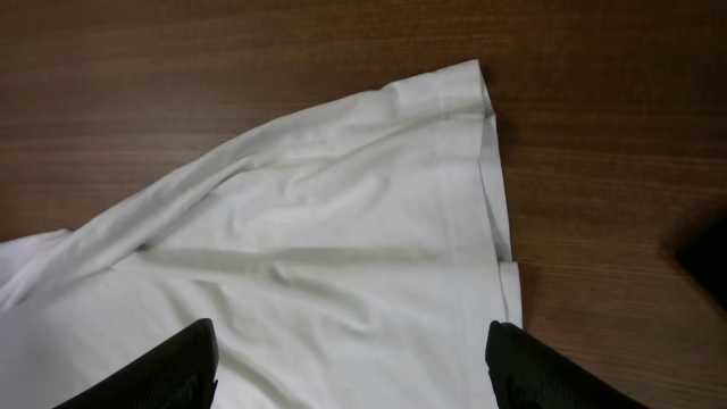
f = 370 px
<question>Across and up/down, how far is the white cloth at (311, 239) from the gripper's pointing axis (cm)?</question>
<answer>left by 3; down by 6</answer>
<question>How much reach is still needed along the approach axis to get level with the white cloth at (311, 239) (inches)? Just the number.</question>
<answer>6</answer>
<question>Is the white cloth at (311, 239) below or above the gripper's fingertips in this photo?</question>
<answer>above</answer>
